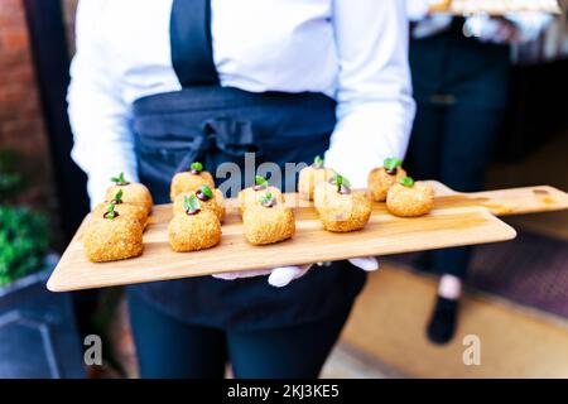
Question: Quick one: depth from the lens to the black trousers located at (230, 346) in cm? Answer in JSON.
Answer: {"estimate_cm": 155}

